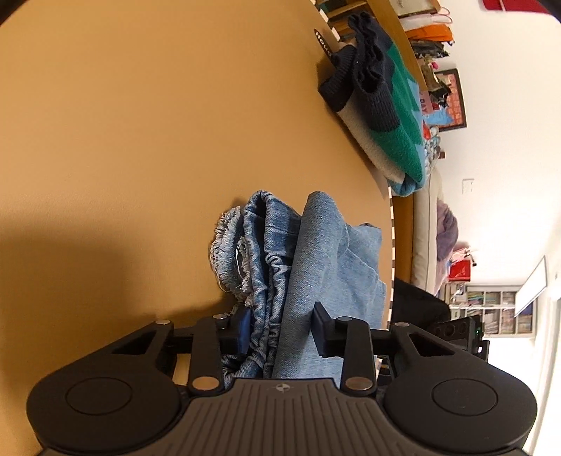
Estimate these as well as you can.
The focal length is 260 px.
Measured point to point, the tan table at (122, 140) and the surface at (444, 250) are 1.793 m apart.
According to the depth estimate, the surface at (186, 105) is 0.127 m from the camera.
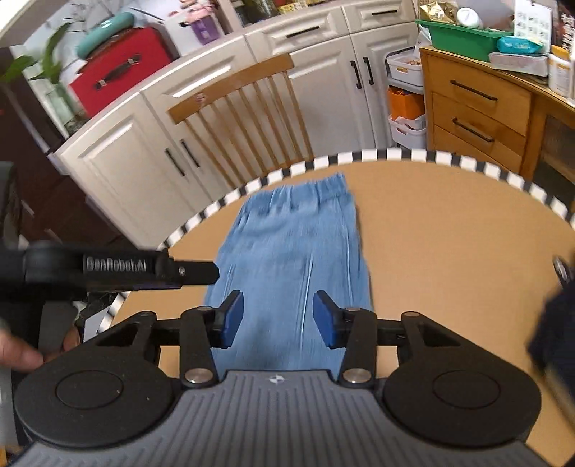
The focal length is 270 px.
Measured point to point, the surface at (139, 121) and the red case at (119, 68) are 0.241 m apart.
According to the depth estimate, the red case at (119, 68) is 0.691 m from the camera.
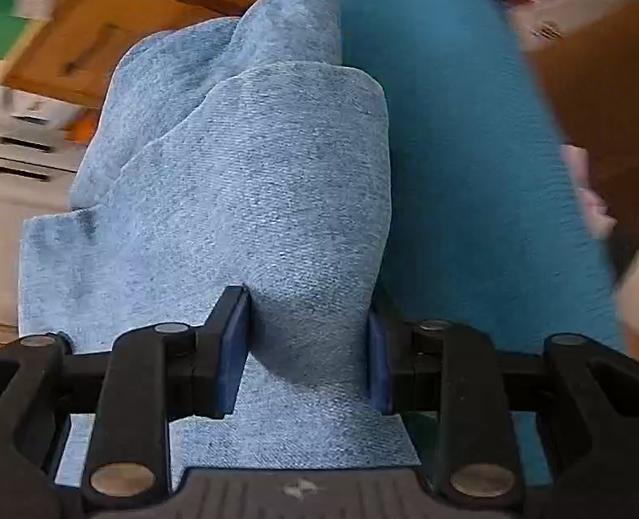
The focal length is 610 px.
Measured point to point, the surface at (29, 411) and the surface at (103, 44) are 0.815 m apart.
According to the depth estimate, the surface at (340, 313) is 0.123 m from the camera.
